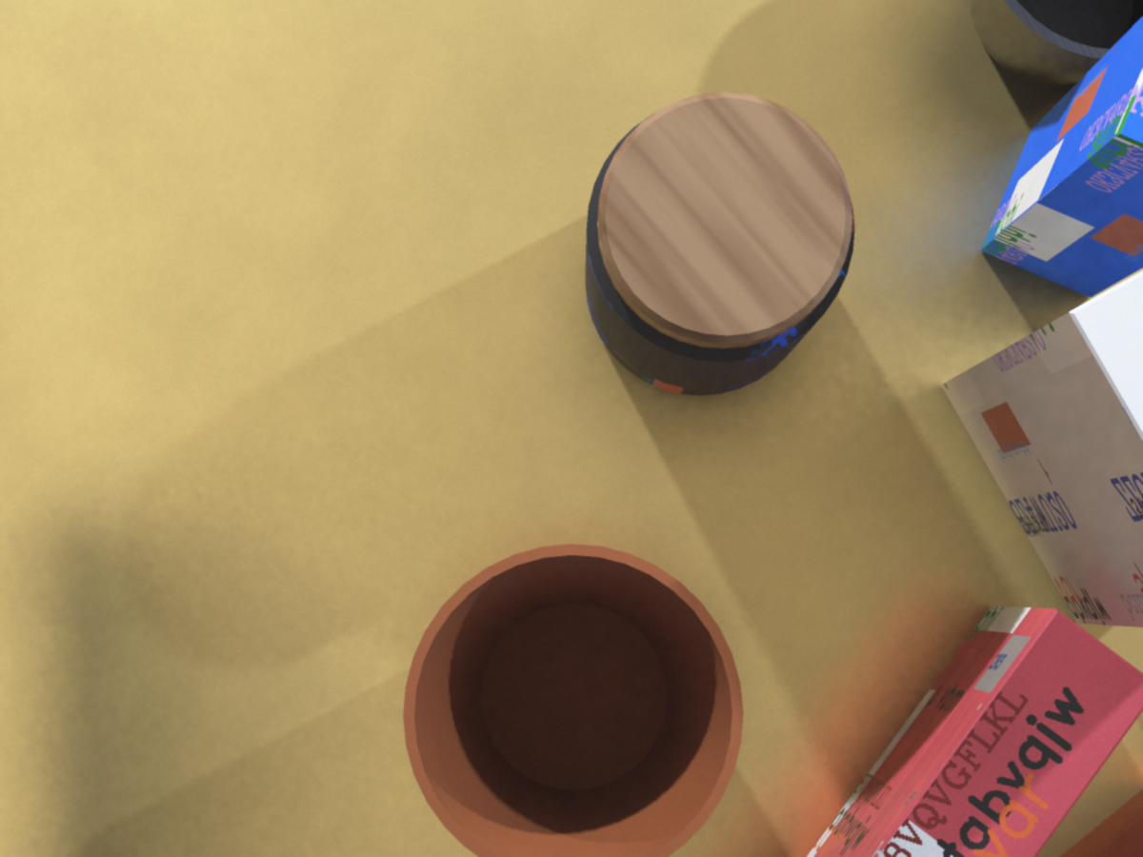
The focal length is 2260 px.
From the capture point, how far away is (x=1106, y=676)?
2.020 feet

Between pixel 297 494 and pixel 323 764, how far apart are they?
8.5cm

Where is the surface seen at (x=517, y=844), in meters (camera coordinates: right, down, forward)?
(-0.015, 0.115, 0.626)

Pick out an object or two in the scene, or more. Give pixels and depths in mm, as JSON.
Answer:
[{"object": "cup", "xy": [572, 708], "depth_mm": 710}]

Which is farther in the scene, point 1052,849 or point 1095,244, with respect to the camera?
point 1052,849

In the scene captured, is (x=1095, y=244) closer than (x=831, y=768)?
Yes

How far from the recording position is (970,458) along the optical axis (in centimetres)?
71.9

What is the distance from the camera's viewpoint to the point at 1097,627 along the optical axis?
28.16 inches

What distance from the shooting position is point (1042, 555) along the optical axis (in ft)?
2.329

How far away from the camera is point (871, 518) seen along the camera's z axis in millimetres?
718

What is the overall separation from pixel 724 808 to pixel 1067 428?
0.615ft

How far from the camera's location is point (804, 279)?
23.27 inches

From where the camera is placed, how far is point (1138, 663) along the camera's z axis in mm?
714

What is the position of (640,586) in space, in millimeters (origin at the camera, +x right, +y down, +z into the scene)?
(19, 44, 637)

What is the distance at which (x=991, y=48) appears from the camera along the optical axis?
28.26 inches

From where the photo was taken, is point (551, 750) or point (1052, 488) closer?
point (1052, 488)

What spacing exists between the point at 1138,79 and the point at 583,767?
284 millimetres

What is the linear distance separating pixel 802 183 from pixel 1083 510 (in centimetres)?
12.3
